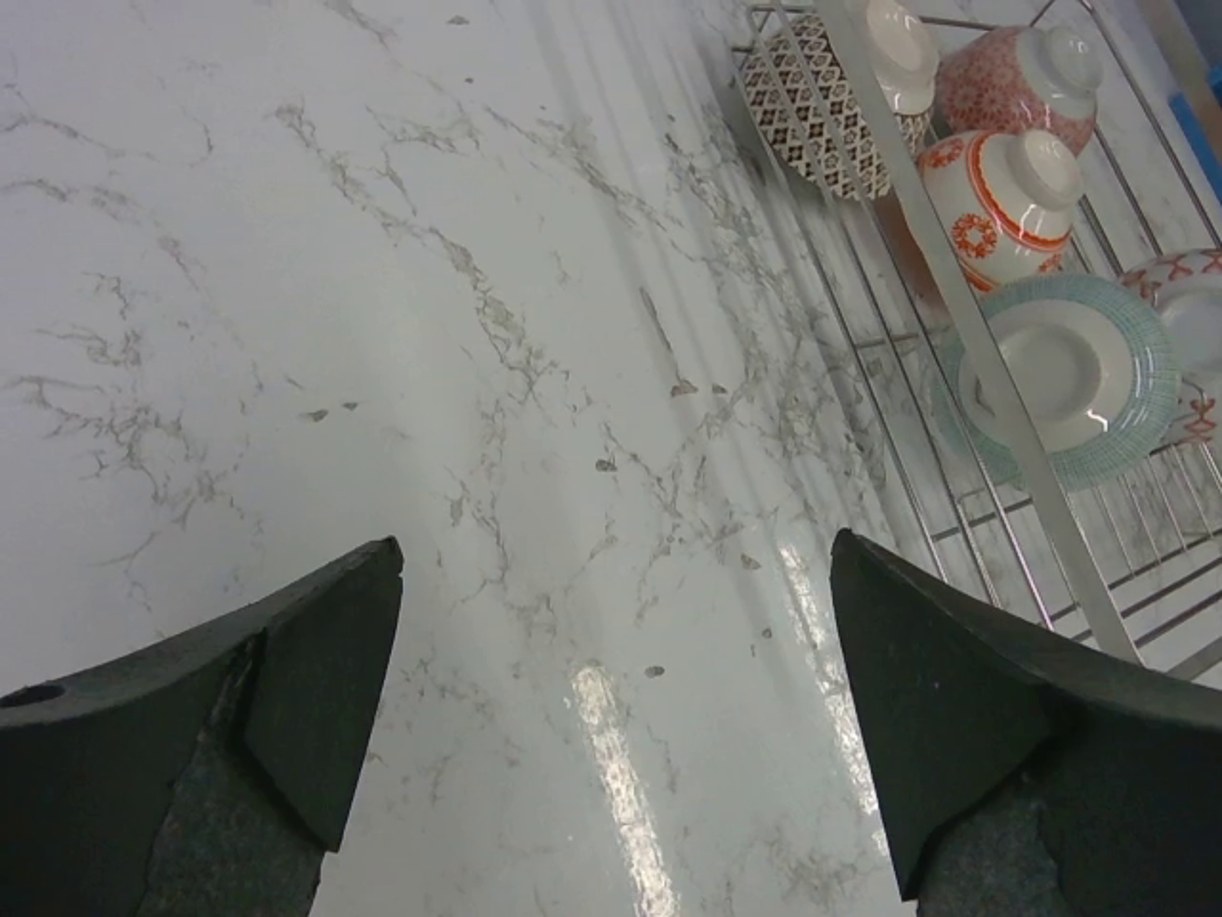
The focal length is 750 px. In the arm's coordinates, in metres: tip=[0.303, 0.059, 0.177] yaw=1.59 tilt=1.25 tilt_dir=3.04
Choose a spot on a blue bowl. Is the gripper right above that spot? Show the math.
Blue bowl: pixel (1104, 457)
Going straight down, the gripper lands at: (468, 645)
Error right in the image: about 0.272 m
Error up in the image: about 0.085 m
Image right, in the arm's axes = (cos(yaw), sin(yaw)) = (cos(1.59), sin(1.59)) = (-0.019, 1.000)
Image up, in the arm's axes = (-sin(yaw), cos(yaw)) = (-1.000, -0.019)
Move = error right * image right + error up * image up = 0.272 * (-0.019, 1.000) + 0.085 * (-1.000, -0.019) = (-0.090, 0.270) m
New position = tip + move = (0.303, 0.059) + (-0.090, 0.270) = (0.213, 0.329) m
Length of the move = sqrt((-0.090)^2 + 0.270^2) = 0.285 m
Lined up (within 0.02 m)? 0.285 >= 0.02, so no
